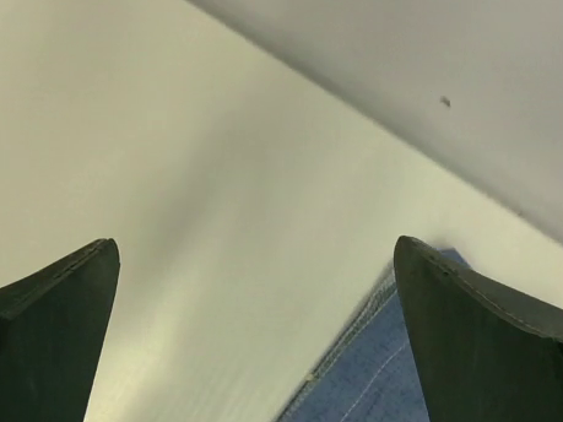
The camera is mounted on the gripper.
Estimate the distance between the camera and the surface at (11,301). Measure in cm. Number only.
9.2

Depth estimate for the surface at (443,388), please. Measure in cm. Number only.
11.5

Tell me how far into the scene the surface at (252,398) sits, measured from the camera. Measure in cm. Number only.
24.9

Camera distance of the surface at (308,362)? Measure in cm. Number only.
25.7

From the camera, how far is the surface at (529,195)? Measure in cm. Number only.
28.3

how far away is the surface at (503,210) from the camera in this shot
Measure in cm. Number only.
29.1

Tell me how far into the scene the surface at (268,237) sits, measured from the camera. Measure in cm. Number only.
26.6

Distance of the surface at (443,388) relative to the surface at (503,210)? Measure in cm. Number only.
20.3

